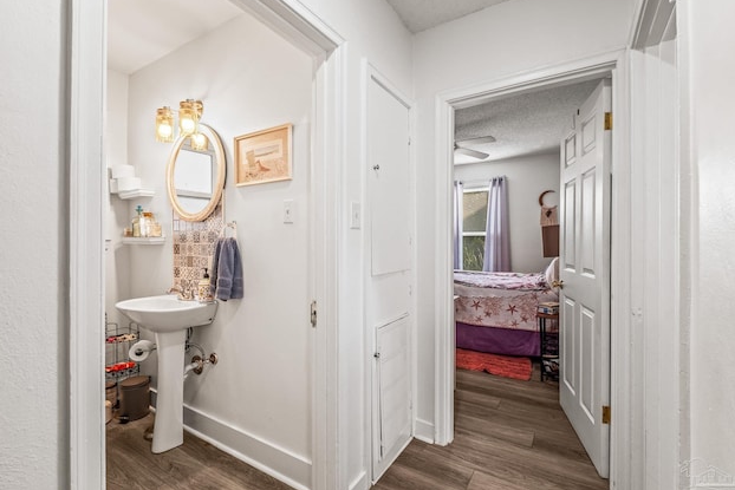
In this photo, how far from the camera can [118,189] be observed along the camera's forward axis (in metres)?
2.54

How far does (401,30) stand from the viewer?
202 centimetres

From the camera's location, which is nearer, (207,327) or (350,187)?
(350,187)

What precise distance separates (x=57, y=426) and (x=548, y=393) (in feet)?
10.1

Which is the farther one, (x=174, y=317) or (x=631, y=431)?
(x=174, y=317)

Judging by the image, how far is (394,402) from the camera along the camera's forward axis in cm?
189

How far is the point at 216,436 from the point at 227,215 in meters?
1.36

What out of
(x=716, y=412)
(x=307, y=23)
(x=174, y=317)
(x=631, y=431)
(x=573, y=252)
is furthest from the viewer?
(x=573, y=252)

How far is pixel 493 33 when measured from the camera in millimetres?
1907

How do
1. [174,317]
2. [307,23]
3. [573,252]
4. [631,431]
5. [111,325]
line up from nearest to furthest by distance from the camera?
1. [307,23]
2. [631,431]
3. [174,317]
4. [573,252]
5. [111,325]

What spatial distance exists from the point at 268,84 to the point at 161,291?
1698 mm

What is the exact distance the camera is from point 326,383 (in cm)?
144

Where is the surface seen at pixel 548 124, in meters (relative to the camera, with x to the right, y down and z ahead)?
(2.24, -1.49, 4.06)

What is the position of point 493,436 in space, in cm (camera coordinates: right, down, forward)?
(81, 123, 212)

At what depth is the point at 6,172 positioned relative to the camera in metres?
0.61

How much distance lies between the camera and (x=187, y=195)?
2.26m

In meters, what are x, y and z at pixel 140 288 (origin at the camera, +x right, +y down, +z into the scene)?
(-1.81, 0.35, 2.63)

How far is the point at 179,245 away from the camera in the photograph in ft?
7.68

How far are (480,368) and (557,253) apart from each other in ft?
9.44

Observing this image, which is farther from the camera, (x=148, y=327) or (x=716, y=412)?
(x=148, y=327)

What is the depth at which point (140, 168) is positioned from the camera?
2.65m

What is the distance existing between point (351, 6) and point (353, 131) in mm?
593

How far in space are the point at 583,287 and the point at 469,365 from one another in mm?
1709
